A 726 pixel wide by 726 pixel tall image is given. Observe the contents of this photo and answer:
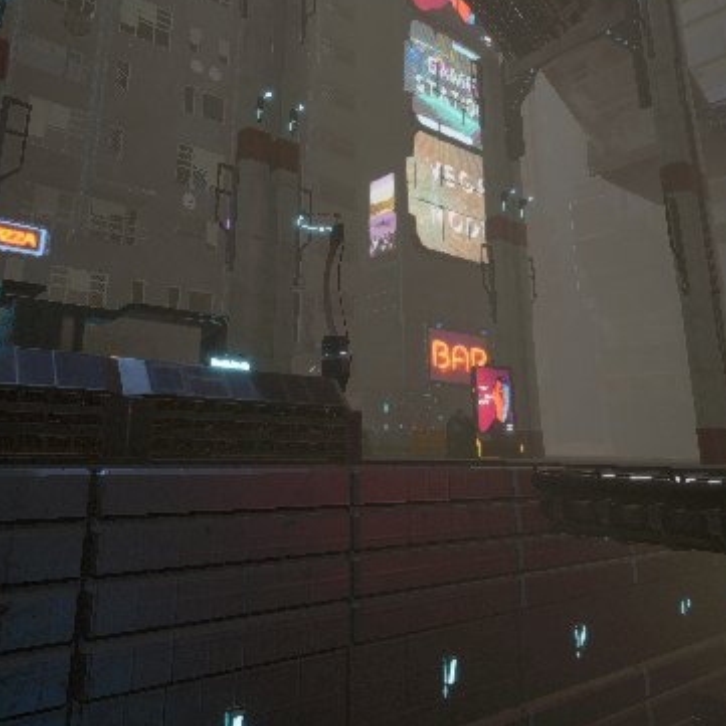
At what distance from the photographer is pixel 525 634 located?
19.3 metres

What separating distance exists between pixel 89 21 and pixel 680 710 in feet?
106

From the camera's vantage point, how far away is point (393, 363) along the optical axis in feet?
106

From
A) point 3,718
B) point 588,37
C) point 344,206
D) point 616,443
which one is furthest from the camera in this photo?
point 616,443

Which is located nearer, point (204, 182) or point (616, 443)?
point (204, 182)

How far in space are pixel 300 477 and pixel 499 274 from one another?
53.5 ft

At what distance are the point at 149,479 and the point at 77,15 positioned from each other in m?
20.1

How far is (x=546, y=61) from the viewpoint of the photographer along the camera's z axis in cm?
2718

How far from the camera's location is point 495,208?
28.0 metres

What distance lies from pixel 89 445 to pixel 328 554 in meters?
5.74

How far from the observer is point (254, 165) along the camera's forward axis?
19.5 metres

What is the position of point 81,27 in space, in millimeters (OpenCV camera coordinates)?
(-11075, -13177, 22673)

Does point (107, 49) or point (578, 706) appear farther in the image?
point (107, 49)

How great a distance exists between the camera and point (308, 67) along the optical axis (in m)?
28.0

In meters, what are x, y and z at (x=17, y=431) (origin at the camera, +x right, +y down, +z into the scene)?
(-6.07, 1.15, 11.07)

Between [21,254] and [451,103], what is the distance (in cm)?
2540

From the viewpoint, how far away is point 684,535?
17531mm

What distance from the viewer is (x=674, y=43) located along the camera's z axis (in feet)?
78.0

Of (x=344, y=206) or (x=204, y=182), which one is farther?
(x=344, y=206)

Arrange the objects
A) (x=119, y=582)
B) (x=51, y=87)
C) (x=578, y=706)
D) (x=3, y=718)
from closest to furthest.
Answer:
1. (x=3, y=718)
2. (x=119, y=582)
3. (x=578, y=706)
4. (x=51, y=87)

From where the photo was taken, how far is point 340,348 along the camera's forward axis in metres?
17.9

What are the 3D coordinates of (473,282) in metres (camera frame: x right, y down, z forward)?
(5.98, -4.67, 35.98)

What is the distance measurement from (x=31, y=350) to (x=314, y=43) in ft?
83.1
